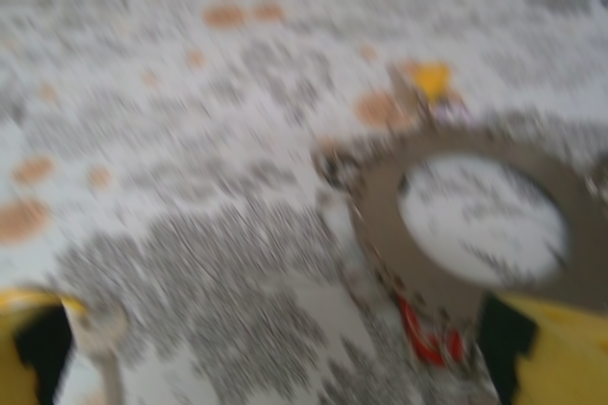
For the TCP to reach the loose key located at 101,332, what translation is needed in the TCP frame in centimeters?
8.0 to the left, 8.5 down and 7.4 forward
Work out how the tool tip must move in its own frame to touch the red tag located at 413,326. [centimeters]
6.5 to the right, 7.5 down and 6.8 forward
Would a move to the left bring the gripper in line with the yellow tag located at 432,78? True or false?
False.
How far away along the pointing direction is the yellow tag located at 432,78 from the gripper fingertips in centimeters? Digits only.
23.0
